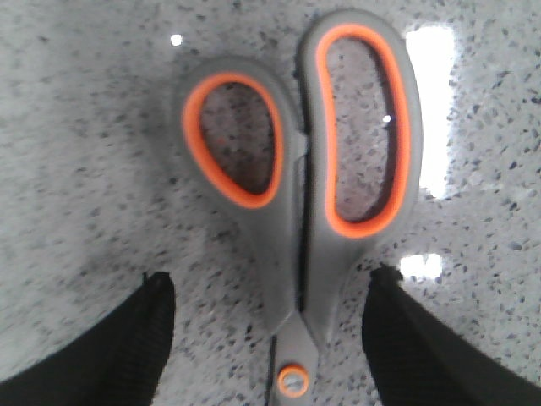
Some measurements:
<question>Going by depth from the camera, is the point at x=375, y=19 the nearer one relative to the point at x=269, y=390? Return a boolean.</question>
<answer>true</answer>
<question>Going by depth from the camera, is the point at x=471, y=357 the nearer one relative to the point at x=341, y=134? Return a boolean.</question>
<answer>true</answer>
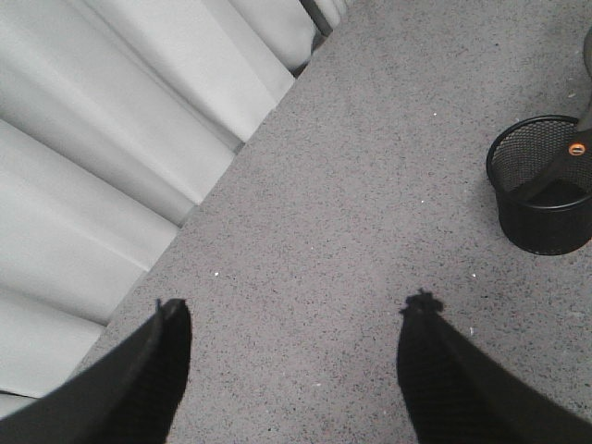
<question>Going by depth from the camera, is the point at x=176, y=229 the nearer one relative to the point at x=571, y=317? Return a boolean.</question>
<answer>false</answer>
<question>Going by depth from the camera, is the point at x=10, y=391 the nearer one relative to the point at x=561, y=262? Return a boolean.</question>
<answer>false</answer>
